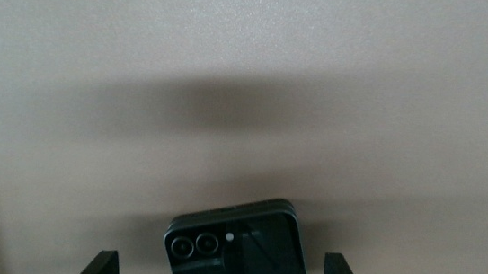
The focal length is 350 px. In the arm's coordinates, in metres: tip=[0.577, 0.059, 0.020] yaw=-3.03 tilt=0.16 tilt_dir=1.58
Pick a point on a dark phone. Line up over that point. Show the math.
Dark phone: pixel (242, 273)
Going straight down, the gripper lands at: (224, 242)
Error right in the image ≈ 0.009 m
Error up in the image ≈ -0.017 m
Image right, in the arm's axes = (cos(yaw), sin(yaw)) = (cos(-3.03), sin(-3.03)) = (-0.994, -0.111)
Image up, in the arm's axes = (-sin(yaw), cos(yaw)) = (0.111, -0.994)
Move = error right * image right + error up * image up = 0.009 * (-0.994, -0.111) + (-0.017) * (0.111, -0.994) = (-0.011, 0.016) m
Target = tip + move = (0.577, 0.059) + (-0.011, 0.016) = (0.566, 0.075) m
Distance to move = sqrt((-0.011)^2 + 0.016^2) = 0.019 m
Lined up before moving (within 0.02 m)? 0.019 < 0.02, so yes
